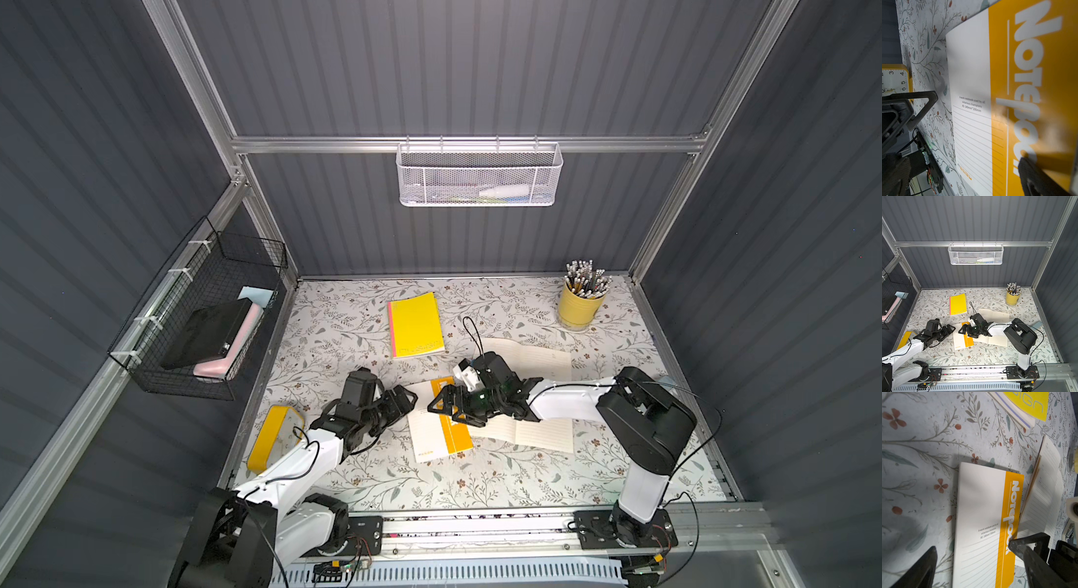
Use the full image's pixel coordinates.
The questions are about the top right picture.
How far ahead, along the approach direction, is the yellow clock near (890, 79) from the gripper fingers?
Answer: 27.4 cm or so.
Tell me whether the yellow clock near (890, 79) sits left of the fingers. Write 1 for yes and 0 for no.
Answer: 1
